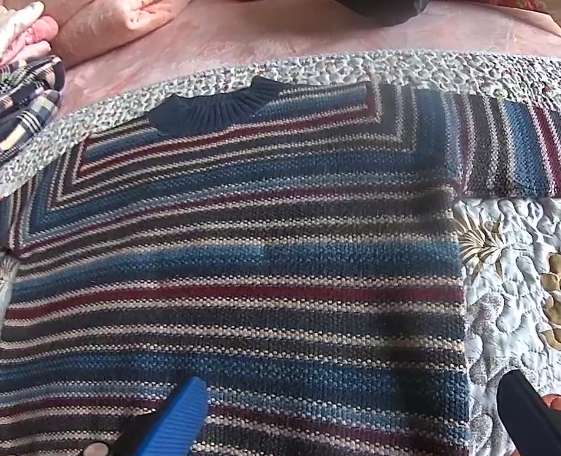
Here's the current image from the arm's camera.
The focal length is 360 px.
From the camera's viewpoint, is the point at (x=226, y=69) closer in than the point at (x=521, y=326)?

Nope.

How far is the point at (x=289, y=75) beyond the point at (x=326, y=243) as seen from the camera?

18 cm.

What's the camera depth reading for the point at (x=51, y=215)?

42 cm.

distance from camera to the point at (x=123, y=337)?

30 cm.

